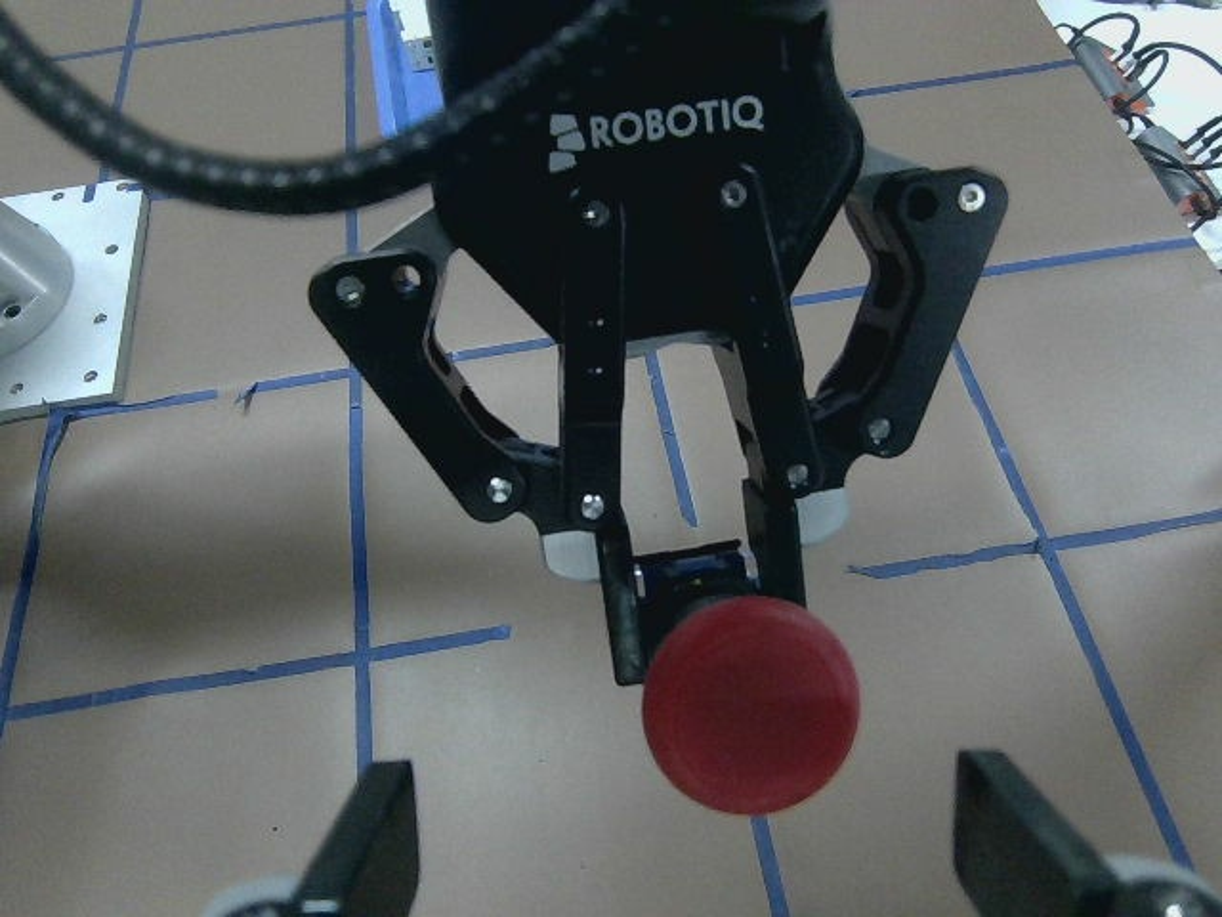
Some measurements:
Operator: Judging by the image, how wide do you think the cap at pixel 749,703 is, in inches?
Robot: Maybe 1.6 in.
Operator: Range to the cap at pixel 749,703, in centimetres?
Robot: Somewhere near 16.3 cm.
